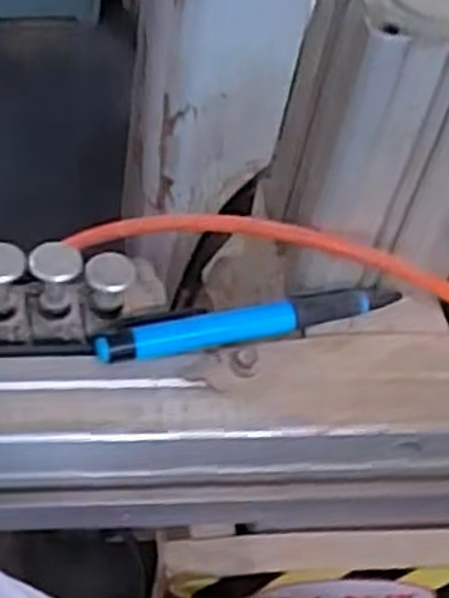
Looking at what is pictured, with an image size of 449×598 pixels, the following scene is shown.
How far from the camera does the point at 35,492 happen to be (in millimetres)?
369

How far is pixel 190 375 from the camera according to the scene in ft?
1.123

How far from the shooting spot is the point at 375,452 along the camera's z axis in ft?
1.217

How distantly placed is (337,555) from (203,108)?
613 mm

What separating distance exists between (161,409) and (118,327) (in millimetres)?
35

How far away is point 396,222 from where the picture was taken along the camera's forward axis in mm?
353

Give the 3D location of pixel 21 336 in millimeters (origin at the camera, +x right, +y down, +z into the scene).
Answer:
(-79, 15, 341)

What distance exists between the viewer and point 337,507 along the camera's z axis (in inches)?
16.07

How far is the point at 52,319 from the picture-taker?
34.5 cm

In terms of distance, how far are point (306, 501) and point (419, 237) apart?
12.3 centimetres

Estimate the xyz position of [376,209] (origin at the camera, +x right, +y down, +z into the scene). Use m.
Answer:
(0.056, -0.033, 0.349)

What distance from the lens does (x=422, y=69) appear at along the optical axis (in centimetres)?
30.4

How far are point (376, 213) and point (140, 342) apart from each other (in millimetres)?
101

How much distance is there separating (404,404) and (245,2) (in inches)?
23.82

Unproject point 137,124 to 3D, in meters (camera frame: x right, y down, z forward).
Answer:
(-0.100, -0.198, 1.022)

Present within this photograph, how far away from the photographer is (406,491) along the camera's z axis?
0.403 metres

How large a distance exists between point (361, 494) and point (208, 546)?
0.091 metres

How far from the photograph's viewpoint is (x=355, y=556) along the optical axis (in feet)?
1.496
